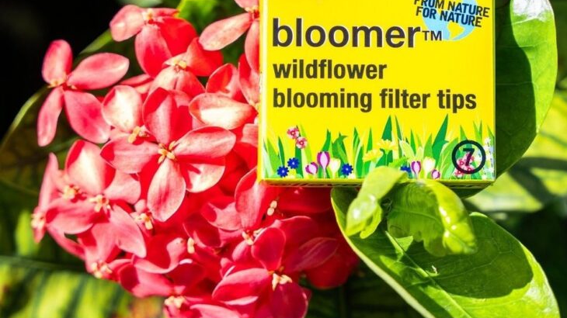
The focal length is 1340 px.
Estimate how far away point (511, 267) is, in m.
0.341
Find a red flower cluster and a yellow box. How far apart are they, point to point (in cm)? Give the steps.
Red flower cluster: at (182, 180), depth: about 34.6 cm
Yellow box: at (377, 81), depth: about 34.1 cm
Difference in the image plane: about 5.6 cm
Depth difference = 34.6 - 34.1 = 0.5 cm
Total distance = sqrt(difference in the image plane^2 + depth difference^2) = sqrt(5.6^2 + 0.5^2) = 5.6 cm
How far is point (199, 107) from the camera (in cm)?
35.0
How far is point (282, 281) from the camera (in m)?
0.353
